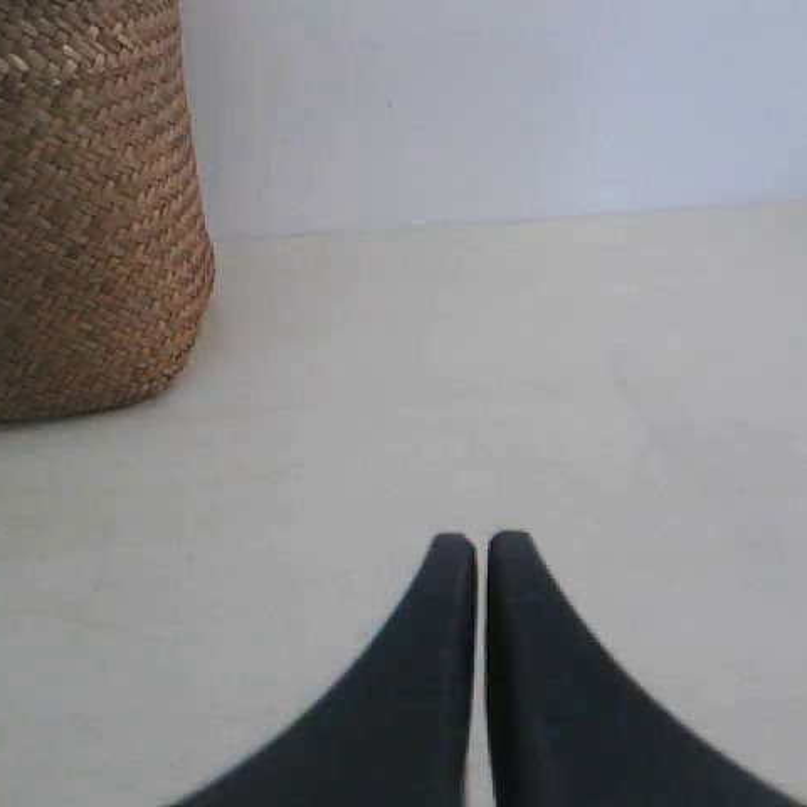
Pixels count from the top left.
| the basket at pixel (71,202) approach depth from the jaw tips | 0.313 m |
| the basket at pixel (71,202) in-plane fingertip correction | 0.200 m left / 0.005 m up |
